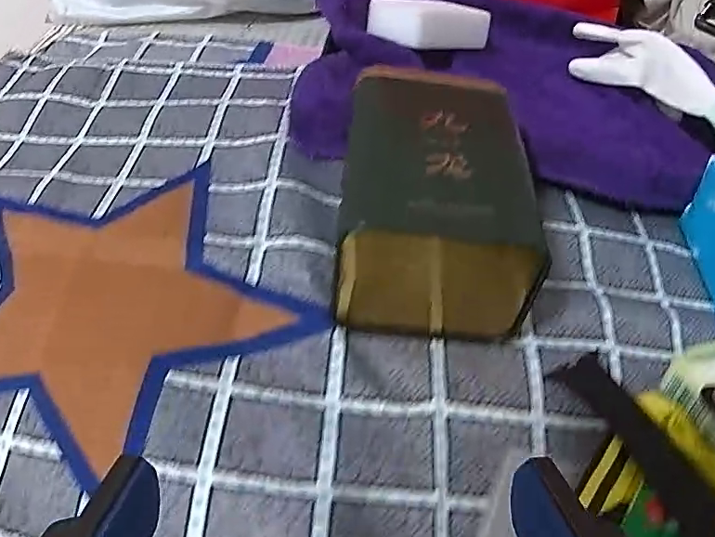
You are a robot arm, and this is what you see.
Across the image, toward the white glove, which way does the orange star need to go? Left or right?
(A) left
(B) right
(B)
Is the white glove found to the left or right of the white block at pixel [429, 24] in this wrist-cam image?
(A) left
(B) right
(B)
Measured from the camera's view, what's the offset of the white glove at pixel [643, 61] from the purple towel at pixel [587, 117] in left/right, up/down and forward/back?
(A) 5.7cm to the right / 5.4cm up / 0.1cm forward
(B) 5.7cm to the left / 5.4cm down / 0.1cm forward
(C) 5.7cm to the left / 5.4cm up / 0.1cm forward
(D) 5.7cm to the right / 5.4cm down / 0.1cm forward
(A)
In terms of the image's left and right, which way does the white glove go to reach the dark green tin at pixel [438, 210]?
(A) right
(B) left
(B)
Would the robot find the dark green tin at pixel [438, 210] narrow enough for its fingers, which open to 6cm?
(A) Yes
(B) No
(B)
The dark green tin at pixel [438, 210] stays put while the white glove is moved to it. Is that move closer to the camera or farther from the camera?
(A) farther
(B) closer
(B)
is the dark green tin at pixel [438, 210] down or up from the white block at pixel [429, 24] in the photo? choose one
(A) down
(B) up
(A)
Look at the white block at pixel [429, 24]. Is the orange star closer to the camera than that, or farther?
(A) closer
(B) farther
(A)
